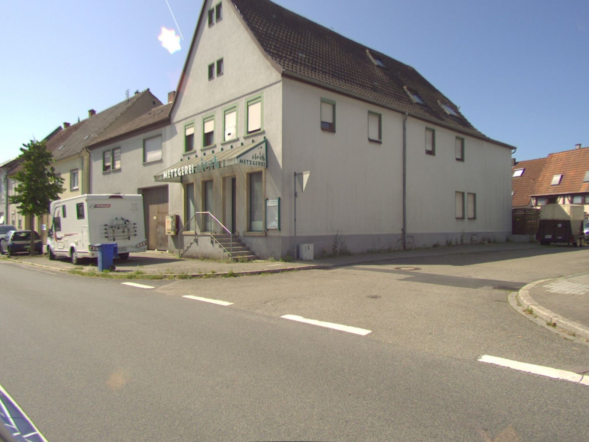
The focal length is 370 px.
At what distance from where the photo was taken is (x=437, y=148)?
2036 cm

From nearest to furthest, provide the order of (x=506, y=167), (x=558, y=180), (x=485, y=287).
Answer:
(x=485, y=287) < (x=506, y=167) < (x=558, y=180)

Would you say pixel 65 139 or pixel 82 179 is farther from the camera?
pixel 65 139

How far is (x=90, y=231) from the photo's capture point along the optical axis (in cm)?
1425

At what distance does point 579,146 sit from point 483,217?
30333mm

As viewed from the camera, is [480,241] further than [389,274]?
Yes

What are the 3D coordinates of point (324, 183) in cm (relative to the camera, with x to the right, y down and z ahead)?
(121, -151, 1505)

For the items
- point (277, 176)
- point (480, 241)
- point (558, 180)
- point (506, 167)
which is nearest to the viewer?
point (277, 176)

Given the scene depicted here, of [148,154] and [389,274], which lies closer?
[389,274]

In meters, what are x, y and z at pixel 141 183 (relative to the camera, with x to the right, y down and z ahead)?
(-9.10, -2.15, 21.72)

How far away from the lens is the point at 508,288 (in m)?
8.11

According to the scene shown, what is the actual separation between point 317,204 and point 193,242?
545cm

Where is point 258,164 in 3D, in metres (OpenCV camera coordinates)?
(-1.37, -2.07, 13.91)

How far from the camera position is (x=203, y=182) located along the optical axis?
1751cm

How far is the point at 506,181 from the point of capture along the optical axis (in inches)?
1017

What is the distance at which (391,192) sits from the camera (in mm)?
17761

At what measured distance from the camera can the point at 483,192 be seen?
2366 cm

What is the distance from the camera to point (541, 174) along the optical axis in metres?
45.0

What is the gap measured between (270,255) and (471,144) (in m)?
15.9

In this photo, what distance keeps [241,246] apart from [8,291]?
307 inches

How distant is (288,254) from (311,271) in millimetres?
2210

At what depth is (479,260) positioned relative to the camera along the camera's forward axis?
14.0 m

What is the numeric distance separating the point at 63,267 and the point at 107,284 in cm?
689
